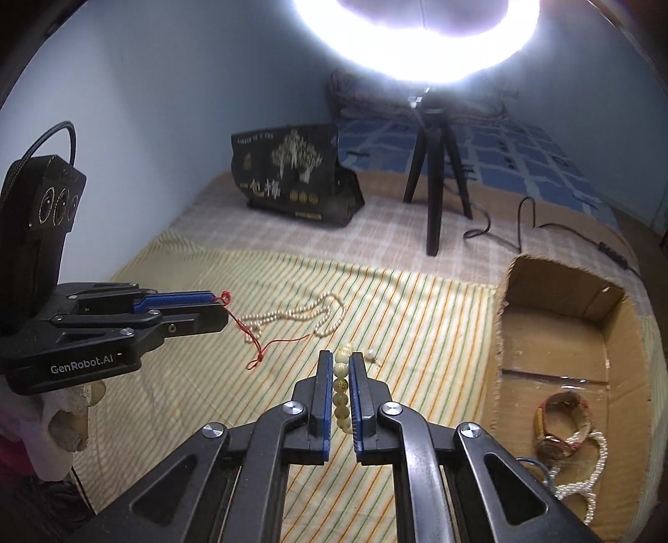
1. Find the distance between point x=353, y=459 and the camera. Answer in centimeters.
16.7 centimeters
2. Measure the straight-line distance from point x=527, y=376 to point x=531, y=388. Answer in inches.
0.5 inches
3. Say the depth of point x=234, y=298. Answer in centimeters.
30.1 centimeters
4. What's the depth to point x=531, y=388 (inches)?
6.5 inches
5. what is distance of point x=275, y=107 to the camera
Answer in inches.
26.4 inches
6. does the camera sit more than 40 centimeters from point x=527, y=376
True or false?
False
